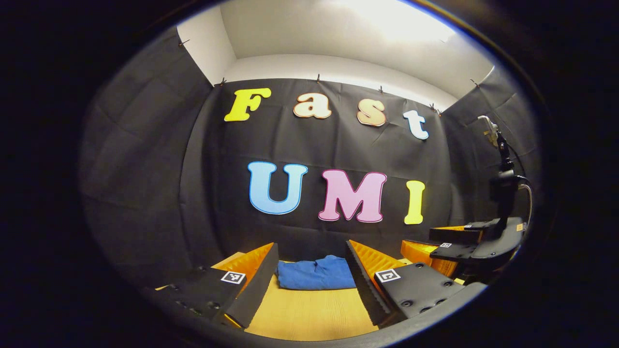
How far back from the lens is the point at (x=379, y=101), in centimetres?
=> The point at (x=379, y=101) has a depth from the camera of 82.6 cm.
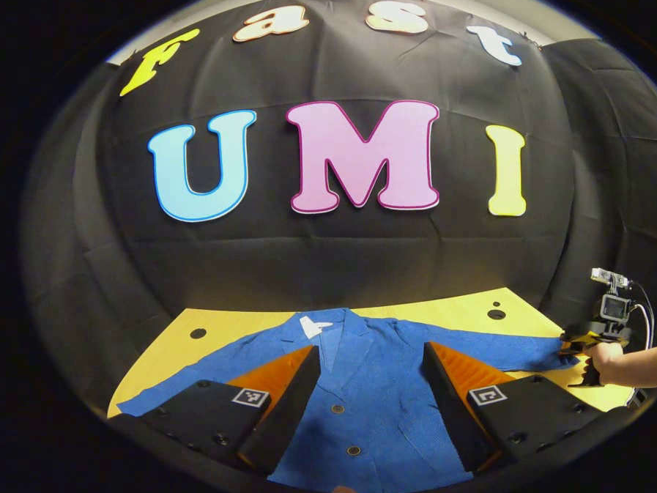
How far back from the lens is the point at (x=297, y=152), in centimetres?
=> The point at (x=297, y=152) has a depth from the camera of 48.8 cm.
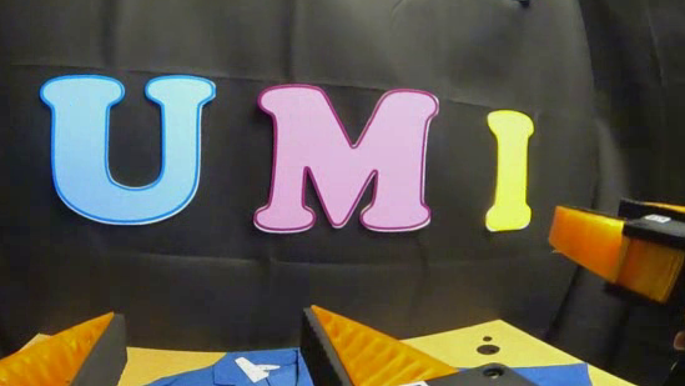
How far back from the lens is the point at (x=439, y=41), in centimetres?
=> The point at (x=439, y=41) has a depth from the camera of 75.8 cm.
